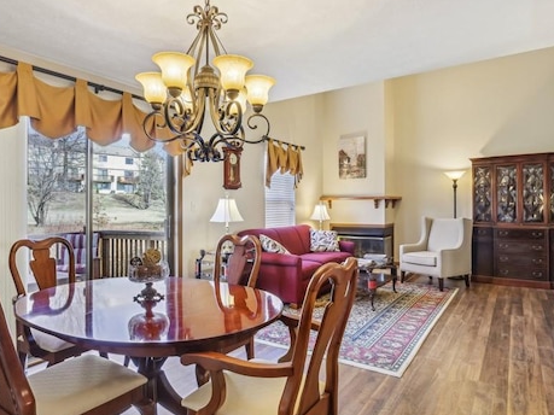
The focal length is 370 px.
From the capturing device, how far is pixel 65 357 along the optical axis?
204 centimetres

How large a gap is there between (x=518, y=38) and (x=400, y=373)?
8.11 feet

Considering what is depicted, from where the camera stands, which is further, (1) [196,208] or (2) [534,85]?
(2) [534,85]

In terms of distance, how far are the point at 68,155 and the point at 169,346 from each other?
2530mm

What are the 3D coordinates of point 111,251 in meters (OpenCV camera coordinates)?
(-1.70, 0.45, 3.86)

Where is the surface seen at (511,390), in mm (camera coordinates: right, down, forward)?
(1533, 1197, 2386)

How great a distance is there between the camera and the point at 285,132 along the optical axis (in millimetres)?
6157

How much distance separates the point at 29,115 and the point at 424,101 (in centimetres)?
602

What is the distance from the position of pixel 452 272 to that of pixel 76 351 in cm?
475

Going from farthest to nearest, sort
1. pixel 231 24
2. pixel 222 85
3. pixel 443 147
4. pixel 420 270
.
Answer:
pixel 443 147 > pixel 420 270 > pixel 231 24 > pixel 222 85

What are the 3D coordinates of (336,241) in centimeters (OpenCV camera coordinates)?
(90, 52, 562)

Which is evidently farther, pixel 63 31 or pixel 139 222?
pixel 139 222

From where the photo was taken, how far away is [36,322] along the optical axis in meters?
1.57

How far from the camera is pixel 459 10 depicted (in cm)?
213

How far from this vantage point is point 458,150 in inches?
247

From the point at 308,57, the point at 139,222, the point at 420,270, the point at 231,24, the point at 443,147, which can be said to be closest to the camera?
the point at 231,24

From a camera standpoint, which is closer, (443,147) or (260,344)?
(260,344)

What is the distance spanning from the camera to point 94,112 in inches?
124

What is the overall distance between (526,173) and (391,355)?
13.1ft

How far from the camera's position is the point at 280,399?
1.31 metres

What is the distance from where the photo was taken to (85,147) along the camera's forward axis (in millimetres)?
3338

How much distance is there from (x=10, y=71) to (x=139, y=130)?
1.05 meters

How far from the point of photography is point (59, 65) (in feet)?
9.89
